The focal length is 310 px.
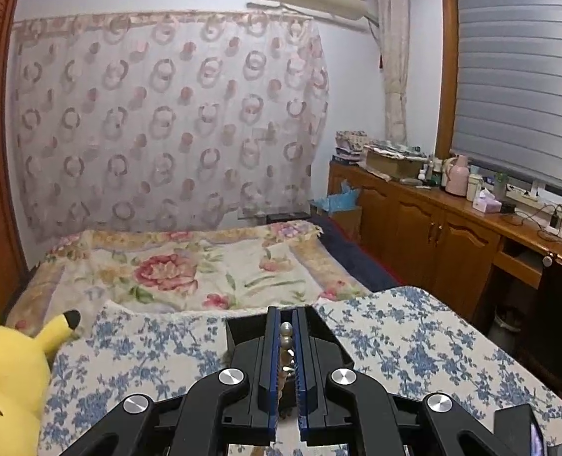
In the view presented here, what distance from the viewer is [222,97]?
6.436 ft

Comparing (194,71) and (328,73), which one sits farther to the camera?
(328,73)

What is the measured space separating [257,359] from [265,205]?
227.1cm

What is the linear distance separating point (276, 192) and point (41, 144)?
70.44 inches

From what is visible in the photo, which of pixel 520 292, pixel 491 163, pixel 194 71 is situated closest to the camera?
pixel 520 292

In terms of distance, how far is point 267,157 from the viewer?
2219 mm

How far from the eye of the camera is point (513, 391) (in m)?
0.31

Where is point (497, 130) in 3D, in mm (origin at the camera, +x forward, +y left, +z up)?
(1500, -1345, 628)

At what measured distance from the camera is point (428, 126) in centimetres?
195.9

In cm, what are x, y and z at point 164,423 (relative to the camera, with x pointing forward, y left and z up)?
(6.5, 3.1, -5.1)

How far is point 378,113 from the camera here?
8.021ft

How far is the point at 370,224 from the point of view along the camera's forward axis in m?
2.04

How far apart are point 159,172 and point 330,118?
136.0cm

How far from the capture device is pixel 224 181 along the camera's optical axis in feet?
7.15

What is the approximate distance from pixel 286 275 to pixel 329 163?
1513 mm

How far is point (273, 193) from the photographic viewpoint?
2.33 metres

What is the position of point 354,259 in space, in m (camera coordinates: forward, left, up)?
(1.323, -0.322, -0.138)

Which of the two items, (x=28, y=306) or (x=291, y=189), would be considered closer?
(x=28, y=306)

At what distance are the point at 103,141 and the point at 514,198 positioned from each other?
2.58 meters

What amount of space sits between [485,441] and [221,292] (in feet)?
3.42

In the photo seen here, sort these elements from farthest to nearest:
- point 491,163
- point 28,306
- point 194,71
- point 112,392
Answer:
point 194,71, point 491,163, point 28,306, point 112,392

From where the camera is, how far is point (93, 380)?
0.32 meters

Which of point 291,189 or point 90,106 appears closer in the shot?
point 90,106
